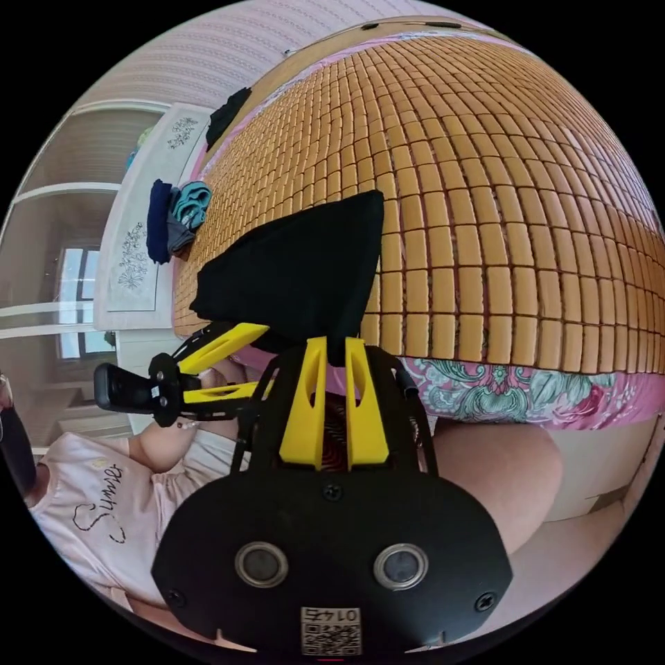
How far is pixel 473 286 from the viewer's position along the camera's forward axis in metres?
0.147

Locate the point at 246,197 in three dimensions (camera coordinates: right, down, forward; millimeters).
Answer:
(-228, -374, 393)

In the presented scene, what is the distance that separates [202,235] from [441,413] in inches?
36.08

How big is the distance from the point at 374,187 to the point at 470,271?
15.6 cm

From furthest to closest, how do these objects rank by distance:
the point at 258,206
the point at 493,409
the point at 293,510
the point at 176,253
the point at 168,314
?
the point at 168,314 > the point at 176,253 > the point at 258,206 > the point at 493,409 > the point at 293,510

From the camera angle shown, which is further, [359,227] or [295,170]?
[295,170]

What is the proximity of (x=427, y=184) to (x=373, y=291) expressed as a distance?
14.2cm

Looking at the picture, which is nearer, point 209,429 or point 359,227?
point 359,227

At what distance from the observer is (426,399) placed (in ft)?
0.649

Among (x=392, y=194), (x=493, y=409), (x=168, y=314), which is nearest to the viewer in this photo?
(x=493, y=409)

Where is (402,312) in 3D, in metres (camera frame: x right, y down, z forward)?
(0.071, -0.030, 0.192)

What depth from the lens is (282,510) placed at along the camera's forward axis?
0.039 metres

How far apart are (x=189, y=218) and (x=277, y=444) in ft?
3.240

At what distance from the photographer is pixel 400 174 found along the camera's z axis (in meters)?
0.173

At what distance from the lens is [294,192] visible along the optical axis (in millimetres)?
284

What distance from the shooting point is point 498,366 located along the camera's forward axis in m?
0.143

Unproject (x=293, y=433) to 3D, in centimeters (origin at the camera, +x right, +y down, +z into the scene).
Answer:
(-1.5, 3.3, 6.5)

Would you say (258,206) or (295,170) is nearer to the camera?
(295,170)

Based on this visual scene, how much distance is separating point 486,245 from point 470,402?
15.5 cm

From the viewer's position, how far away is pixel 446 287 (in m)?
0.163

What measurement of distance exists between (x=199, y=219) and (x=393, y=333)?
87.2 centimetres

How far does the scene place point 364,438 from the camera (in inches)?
2.53

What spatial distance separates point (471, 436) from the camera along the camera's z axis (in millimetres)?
171
